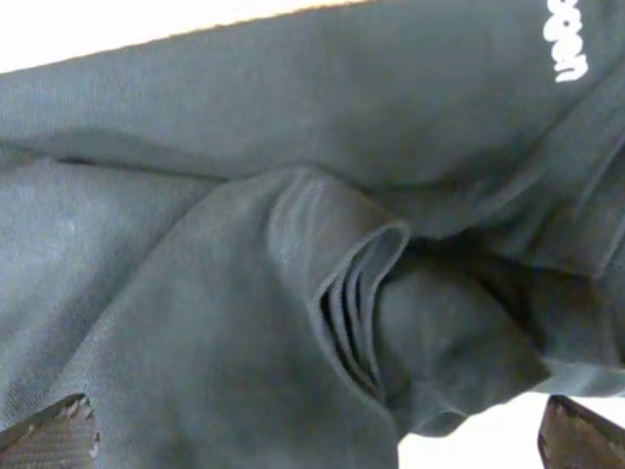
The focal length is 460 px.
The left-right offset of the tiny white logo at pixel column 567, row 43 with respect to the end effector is 9.1cm to the right.
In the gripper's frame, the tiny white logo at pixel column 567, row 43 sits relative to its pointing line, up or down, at 6.9cm up.
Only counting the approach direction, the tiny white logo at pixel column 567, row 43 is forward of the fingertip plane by 11.4cm.
